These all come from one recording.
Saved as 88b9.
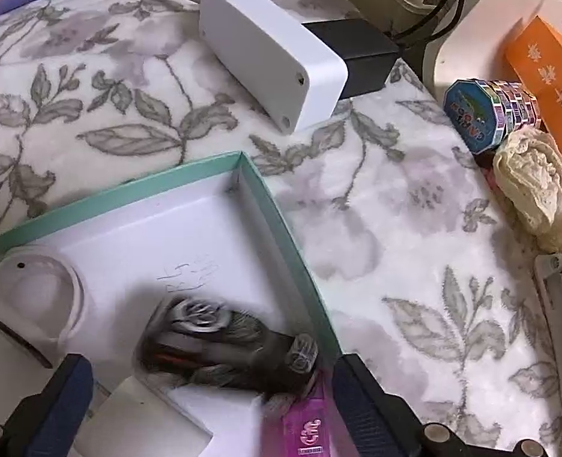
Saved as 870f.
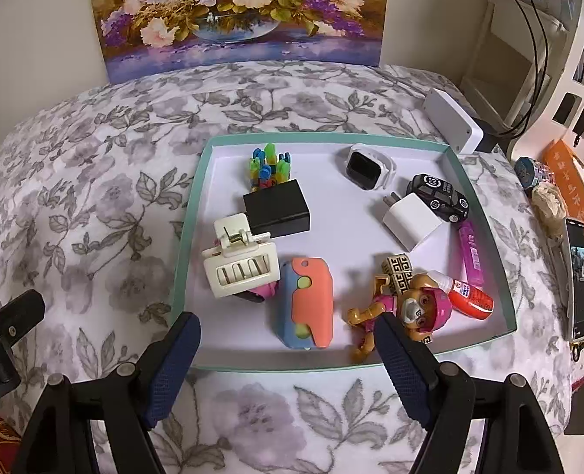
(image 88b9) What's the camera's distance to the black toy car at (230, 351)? Roughly 13.3 cm
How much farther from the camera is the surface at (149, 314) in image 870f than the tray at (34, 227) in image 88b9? 6.2 cm
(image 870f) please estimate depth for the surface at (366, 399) Roughly 17.3 cm
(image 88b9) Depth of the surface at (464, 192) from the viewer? Roughly 22.3 cm
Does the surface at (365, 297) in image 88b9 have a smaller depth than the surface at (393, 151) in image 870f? Yes
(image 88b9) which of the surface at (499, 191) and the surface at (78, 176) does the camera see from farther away The surface at (499, 191)
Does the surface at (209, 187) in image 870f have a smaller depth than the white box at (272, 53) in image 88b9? No
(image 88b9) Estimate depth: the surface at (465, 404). Roughly 16.8 cm
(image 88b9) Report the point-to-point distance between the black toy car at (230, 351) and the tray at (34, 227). Roughly 10.5 cm
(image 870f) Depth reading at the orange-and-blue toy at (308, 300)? Roughly 19.1 cm
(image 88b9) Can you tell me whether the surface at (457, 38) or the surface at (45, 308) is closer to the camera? The surface at (45, 308)
